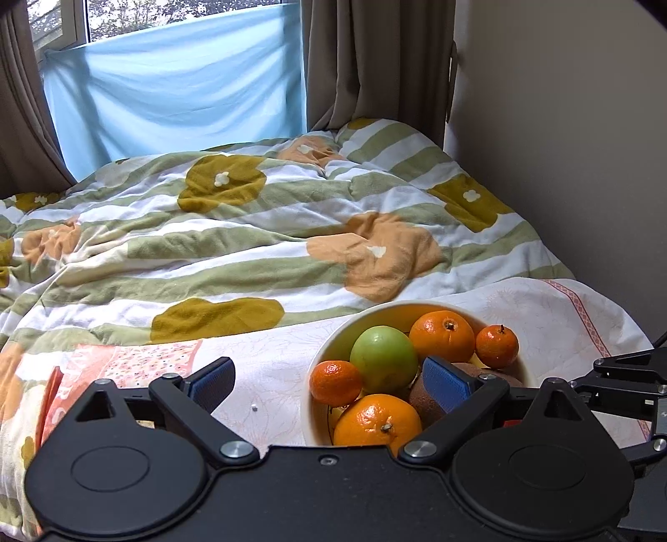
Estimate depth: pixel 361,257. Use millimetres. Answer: 620
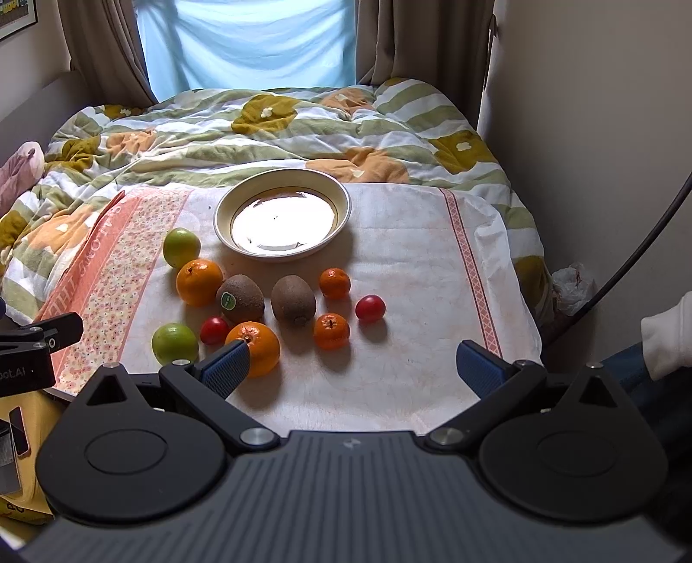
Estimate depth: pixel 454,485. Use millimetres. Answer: 43
